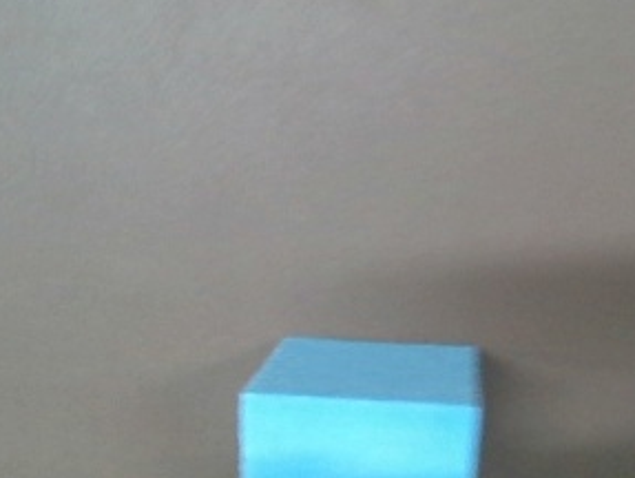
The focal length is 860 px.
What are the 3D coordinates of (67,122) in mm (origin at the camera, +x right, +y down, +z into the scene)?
(-77, -36, 271)

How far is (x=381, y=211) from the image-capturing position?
258mm

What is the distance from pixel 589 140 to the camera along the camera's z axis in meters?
0.246

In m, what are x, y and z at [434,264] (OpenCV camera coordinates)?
(0.036, 0.008, 0.257)

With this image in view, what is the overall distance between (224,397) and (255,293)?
3.5cm

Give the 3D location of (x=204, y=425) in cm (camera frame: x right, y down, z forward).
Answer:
(-3.6, 5.9, 27.6)

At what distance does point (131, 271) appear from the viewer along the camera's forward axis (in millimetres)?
273

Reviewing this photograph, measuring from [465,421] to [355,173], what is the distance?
0.296 feet

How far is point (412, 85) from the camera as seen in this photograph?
25.2 centimetres

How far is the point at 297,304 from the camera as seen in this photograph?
266mm

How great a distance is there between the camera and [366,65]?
0.254 metres

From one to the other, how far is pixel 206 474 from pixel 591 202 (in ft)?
0.484

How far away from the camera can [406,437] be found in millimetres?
198

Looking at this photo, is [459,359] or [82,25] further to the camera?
[82,25]

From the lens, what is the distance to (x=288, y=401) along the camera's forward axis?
20.3 cm

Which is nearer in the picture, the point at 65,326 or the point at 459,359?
the point at 459,359

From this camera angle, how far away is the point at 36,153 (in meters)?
0.274

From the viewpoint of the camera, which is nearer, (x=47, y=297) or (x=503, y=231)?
(x=503, y=231)

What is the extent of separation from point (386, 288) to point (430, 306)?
0.047 ft

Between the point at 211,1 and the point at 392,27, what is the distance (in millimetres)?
55

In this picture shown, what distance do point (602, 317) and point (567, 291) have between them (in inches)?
0.52
